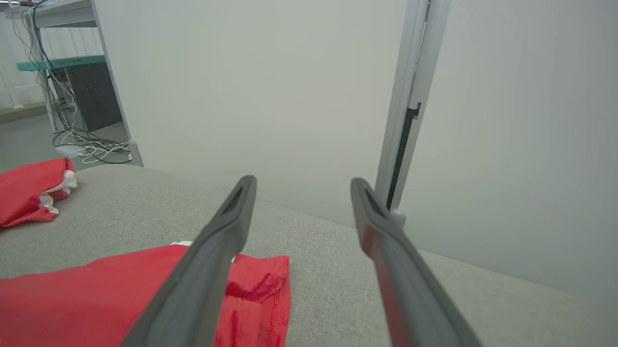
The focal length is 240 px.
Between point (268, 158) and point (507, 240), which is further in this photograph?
point (268, 158)

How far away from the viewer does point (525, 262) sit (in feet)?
1.635

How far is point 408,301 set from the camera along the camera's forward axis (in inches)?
2.34

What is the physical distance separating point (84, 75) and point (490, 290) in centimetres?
223.8

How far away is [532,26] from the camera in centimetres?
34.8

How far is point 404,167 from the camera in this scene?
0.529m

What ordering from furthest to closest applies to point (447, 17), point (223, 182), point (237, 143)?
point (223, 182) > point (237, 143) > point (447, 17)

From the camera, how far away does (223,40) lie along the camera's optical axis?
582 millimetres

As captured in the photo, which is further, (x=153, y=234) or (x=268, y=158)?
(x=268, y=158)

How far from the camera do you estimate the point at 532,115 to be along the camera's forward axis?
1.292ft

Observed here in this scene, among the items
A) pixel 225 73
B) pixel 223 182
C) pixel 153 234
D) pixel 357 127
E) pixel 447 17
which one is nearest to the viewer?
pixel 153 234

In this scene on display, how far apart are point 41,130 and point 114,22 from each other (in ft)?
5.562

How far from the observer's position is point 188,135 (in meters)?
0.783

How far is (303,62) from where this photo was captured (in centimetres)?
52.1

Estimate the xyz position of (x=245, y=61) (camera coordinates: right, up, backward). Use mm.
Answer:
(-155, 274, -580)

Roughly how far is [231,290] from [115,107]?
216.9cm

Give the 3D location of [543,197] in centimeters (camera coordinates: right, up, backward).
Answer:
(43.7, -4.5, -43.6)

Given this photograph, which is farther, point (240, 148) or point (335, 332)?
point (240, 148)

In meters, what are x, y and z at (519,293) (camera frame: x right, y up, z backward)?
(0.234, -0.134, -0.259)

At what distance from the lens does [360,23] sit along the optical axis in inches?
17.50

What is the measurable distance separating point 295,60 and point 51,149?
5.797 feet

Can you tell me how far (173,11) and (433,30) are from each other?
0.631 metres

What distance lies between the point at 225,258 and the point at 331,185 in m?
0.554
